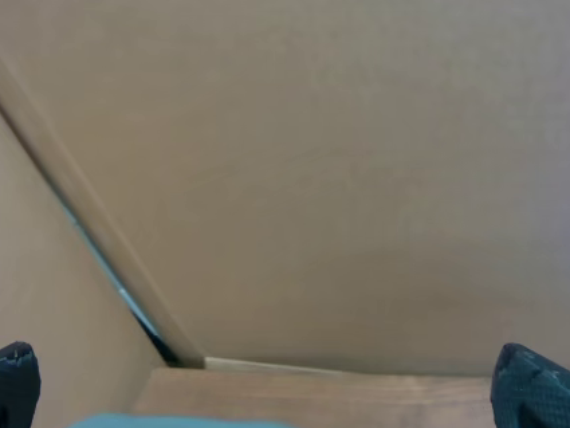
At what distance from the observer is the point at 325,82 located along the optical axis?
0.439 metres

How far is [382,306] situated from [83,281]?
51.6 centimetres

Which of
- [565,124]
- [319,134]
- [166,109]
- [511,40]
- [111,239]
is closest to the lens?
[511,40]

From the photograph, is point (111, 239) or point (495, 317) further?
point (111, 239)

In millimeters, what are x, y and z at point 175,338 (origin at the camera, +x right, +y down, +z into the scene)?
(-222, 250, 862)

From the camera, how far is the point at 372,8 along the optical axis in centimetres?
38.5

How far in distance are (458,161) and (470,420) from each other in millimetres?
363

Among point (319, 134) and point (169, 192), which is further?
point (169, 192)

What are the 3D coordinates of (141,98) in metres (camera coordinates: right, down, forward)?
(-0.175, -0.140, 0.519)

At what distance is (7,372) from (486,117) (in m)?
0.433

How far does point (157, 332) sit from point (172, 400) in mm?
147

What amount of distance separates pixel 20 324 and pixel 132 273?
193 mm

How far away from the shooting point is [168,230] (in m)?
0.659

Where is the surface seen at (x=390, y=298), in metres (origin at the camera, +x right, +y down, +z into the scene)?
(0.144, 0.116, 0.609)

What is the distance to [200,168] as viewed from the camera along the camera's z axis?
561 millimetres

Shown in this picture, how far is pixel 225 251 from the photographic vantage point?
650 mm

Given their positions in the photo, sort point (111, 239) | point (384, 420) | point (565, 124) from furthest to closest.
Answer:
point (111, 239), point (384, 420), point (565, 124)

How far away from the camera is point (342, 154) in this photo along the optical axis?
0.487 m

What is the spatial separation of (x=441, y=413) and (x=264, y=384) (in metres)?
0.281

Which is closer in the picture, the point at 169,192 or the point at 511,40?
the point at 511,40

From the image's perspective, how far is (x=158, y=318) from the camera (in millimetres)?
833

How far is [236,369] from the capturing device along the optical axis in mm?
809

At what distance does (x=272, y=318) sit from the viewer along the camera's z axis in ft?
2.361
